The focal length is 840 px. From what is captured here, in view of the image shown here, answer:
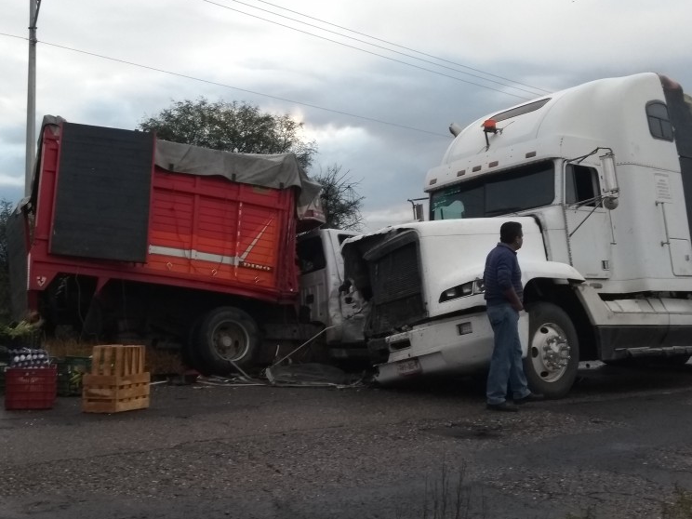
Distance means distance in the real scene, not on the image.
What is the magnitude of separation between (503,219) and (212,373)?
431cm

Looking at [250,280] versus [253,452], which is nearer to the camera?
[253,452]

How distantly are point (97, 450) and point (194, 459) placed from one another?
31.7 inches

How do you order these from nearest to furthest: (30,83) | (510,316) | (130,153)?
(510,316) → (130,153) → (30,83)

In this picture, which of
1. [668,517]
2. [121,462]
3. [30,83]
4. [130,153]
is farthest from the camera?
[30,83]

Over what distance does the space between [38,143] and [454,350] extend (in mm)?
5753

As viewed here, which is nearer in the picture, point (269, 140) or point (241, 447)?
point (241, 447)

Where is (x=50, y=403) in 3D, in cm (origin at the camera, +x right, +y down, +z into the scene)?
(-290, 141, 826)

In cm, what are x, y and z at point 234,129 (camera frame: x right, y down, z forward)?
(-352, -411, 2663)

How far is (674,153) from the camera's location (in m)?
10.7

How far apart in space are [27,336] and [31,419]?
2321 millimetres

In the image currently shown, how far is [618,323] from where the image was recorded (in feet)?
31.1

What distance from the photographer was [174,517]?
4.47 meters

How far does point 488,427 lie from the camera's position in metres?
7.22

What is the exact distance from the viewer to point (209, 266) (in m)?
11.0

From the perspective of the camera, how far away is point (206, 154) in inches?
434

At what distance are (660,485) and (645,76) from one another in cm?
677

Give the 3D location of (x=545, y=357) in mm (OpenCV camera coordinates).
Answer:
(2078, 1022, 8783)

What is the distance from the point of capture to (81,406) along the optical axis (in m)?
8.48

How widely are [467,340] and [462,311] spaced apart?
0.35 m

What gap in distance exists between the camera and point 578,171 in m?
9.83

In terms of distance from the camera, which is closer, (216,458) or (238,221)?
(216,458)

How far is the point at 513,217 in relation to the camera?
9779 millimetres
